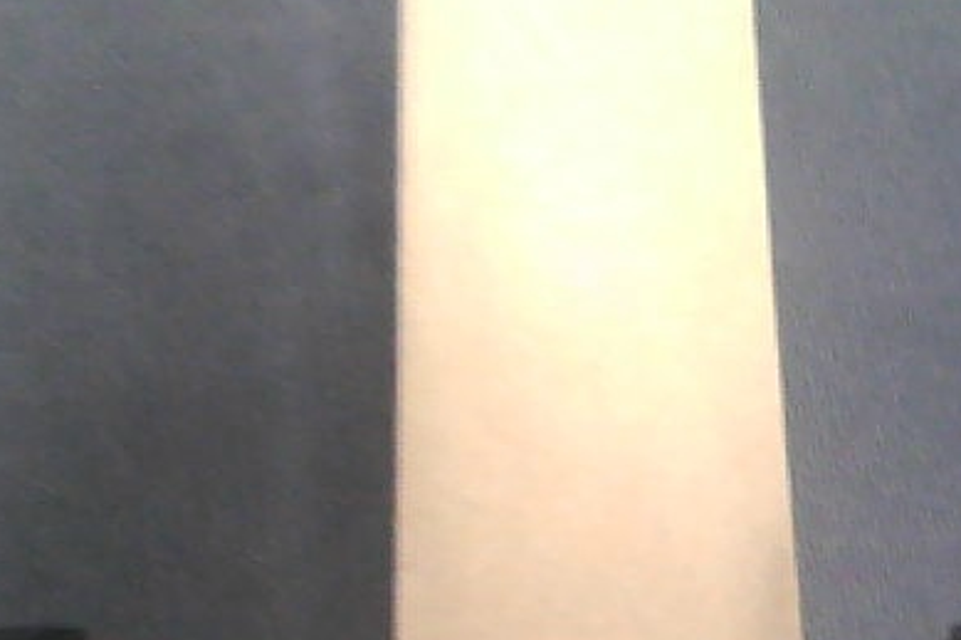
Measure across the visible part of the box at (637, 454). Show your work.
True span ~ 5.0 cm
Endpoints: (396, 454), (784, 454)
Span in pixels = 784 - 396 = 388 px
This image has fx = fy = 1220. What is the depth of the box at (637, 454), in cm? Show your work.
Depth = focal length * true span / span in pixels = 1220 * 5.0 / 388 = 15.7 cm
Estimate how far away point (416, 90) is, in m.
0.175
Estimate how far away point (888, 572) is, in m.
0.303
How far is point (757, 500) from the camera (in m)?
0.153
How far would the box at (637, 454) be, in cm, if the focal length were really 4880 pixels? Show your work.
Depth = focal length * true span / span in pixels = 4880 * 5.0 / 388 = 62.9 cm
